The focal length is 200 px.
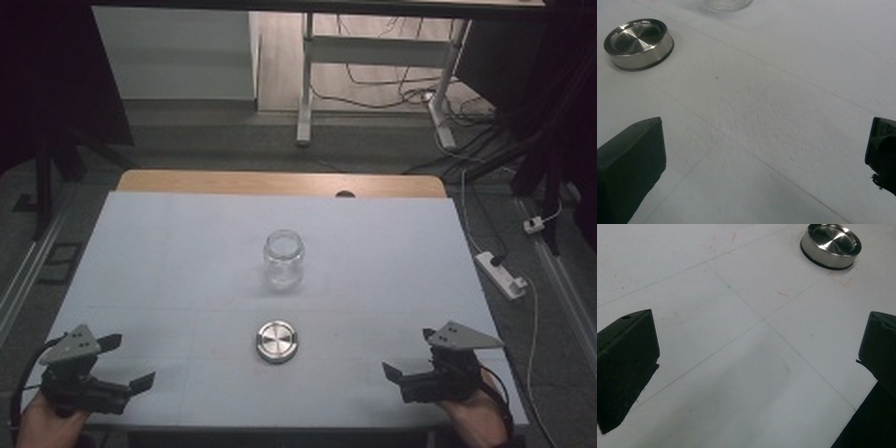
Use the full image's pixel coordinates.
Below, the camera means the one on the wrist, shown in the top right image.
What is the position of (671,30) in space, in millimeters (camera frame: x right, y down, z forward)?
(-99, -107, 265)

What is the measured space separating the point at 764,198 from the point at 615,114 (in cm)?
15.7

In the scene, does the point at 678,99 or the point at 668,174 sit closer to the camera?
the point at 668,174

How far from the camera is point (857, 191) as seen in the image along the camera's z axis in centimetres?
14.1

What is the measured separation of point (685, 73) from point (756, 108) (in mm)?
90

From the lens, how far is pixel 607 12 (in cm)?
30.1

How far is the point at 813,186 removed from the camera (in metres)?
0.14

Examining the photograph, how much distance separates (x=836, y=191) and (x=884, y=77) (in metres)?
0.13

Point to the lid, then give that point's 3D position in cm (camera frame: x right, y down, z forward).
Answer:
(638, 43), at (-12.0, -7.6, 22.3)

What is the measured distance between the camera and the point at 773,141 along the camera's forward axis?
0.17m

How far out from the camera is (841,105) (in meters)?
0.18

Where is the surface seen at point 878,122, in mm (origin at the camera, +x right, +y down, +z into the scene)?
(55, 4, 83)

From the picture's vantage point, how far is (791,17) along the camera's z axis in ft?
0.87

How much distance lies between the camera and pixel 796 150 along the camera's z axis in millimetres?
161

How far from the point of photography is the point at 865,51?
0.22 metres

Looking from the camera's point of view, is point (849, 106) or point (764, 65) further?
point (764, 65)

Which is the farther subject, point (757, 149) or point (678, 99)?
point (678, 99)

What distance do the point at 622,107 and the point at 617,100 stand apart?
1.3 cm
